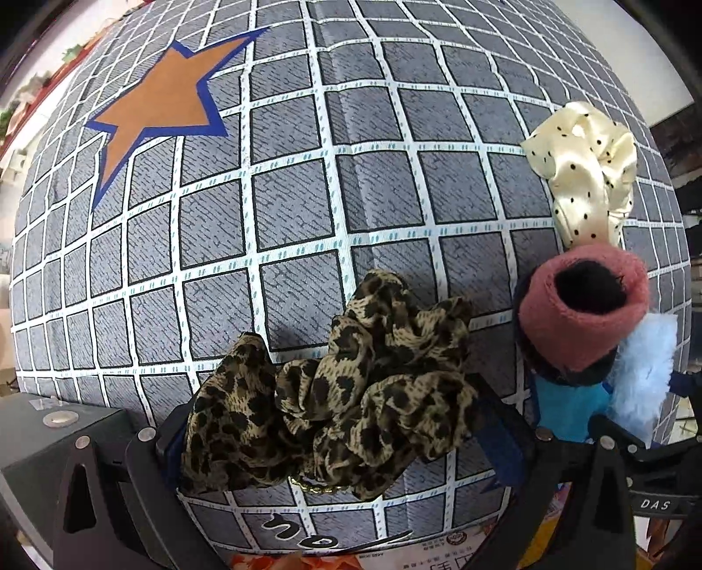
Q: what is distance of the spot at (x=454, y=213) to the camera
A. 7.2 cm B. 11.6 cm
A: B
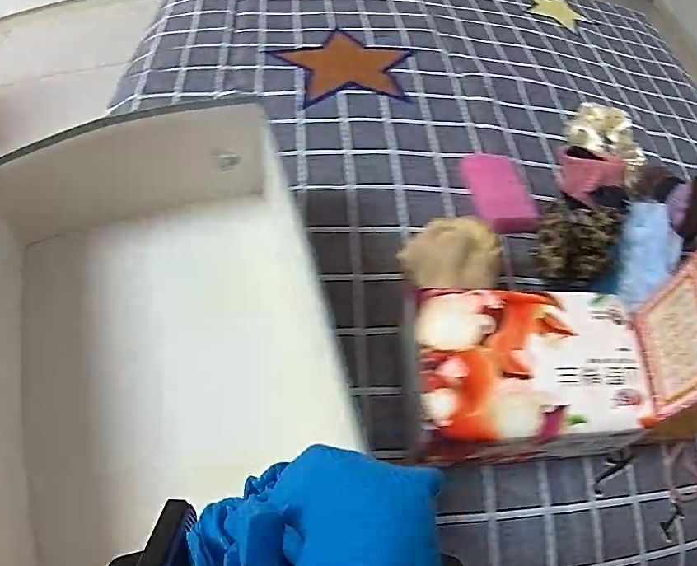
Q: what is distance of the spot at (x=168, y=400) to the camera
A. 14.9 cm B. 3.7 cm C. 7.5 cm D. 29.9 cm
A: D
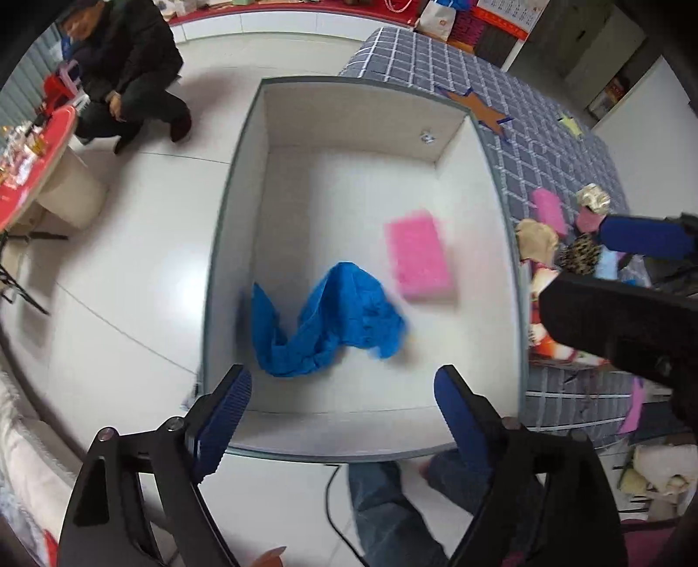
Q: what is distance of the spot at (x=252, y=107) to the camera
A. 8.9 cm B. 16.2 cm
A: B
